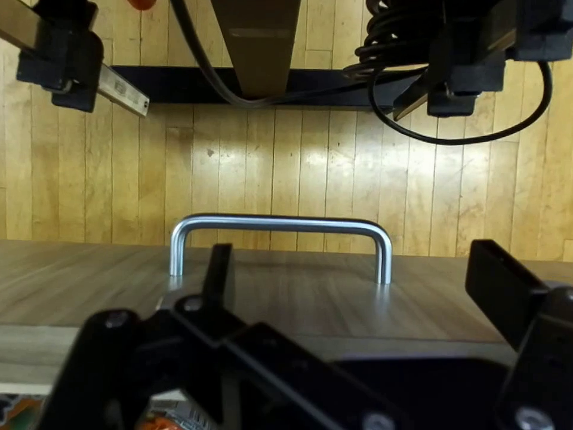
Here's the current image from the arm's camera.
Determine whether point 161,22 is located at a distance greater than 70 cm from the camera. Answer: yes
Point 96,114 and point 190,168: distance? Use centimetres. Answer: ~22.9 cm
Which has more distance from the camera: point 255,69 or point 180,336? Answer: point 255,69
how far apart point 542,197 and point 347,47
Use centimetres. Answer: ~53.4 cm
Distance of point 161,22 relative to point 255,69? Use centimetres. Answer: ~39.8 cm
